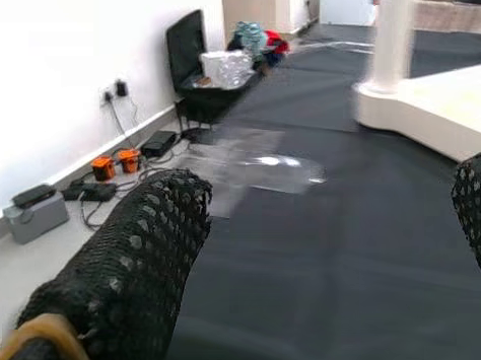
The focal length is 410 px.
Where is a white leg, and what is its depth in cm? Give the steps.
Pixel: (394, 36)
Endpoints: (380, 5), (413, 10)
Span in pixels = sqrt((413 - 380)^2 + (10 - 5)^2) = 33 px
Real span ≈ 2.6 cm
Distance from the camera = focal length * real span / span in pixels = 410 * 2.6 / 33 = 32.3 cm
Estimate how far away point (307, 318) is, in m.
0.21
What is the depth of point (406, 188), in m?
0.32
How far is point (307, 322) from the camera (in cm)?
20.6
